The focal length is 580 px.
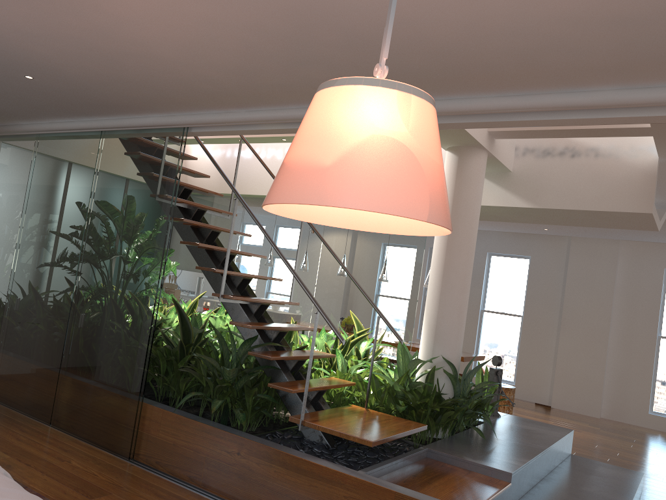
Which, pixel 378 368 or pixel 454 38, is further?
pixel 378 368

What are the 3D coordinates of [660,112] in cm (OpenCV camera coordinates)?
(140, -59, 247)

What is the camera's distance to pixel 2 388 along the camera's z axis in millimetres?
4744

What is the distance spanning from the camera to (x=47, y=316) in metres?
4.54

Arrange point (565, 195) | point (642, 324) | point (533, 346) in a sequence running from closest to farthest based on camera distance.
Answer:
point (565, 195) → point (642, 324) → point (533, 346)

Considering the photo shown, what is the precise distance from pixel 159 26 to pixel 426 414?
2910 millimetres

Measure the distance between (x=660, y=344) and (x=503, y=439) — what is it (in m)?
5.28

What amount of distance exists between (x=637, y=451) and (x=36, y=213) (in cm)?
675

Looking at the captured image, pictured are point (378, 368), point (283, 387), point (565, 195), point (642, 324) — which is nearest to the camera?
point (283, 387)

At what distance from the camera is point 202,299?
23.2ft

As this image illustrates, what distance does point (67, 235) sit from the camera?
4.55 metres

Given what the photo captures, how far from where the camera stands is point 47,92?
385cm

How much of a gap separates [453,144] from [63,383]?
11.4 ft

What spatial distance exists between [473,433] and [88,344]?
300cm

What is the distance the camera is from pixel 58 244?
4.59 meters

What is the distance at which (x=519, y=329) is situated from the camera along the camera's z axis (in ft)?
31.4

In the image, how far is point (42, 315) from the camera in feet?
15.0

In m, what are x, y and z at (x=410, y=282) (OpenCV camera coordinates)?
(0.75, 0.31, 5.63)

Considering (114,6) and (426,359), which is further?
(426,359)

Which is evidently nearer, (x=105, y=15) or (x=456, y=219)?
(x=105, y=15)

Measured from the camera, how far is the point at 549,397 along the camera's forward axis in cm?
911

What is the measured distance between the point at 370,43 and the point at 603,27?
867 mm

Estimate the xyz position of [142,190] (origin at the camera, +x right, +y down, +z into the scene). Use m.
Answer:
(-1.37, -0.43, 4.13)
